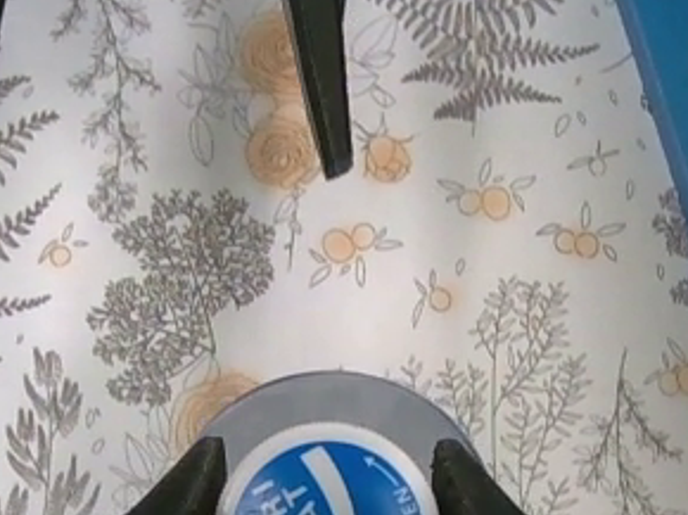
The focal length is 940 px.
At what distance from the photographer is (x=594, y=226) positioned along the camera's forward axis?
0.349 m

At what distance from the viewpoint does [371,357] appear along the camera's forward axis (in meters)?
0.333

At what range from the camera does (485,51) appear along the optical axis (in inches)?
14.58

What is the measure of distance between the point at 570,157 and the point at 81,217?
0.184 meters

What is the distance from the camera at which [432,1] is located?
14.83 inches

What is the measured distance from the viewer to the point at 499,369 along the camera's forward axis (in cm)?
33.2

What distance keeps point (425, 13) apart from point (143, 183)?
0.129 m

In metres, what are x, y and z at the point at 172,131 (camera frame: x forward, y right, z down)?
(0.359, -0.065, -0.047)

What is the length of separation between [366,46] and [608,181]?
0.106 m

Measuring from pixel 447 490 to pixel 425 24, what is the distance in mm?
281

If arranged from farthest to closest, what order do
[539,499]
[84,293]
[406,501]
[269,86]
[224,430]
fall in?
[269,86], [84,293], [539,499], [224,430], [406,501]

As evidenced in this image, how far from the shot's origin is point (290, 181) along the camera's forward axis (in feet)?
1.158

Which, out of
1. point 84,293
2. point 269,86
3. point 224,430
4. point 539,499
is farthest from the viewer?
point 269,86

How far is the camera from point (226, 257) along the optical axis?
34.4 centimetres

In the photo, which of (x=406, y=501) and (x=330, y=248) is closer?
(x=406, y=501)

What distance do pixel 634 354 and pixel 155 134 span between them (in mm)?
196

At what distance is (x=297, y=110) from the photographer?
36.2 centimetres

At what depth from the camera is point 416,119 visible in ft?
1.185

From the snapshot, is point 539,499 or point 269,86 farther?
point 269,86

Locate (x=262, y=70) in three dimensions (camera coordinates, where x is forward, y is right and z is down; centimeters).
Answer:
(36.7, -3.2, -7.2)

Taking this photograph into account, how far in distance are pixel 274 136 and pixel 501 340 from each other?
115 millimetres

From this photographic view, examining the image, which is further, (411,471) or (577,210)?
(577,210)

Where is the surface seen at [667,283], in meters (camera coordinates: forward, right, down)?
(0.342, 0.119, 0.010)
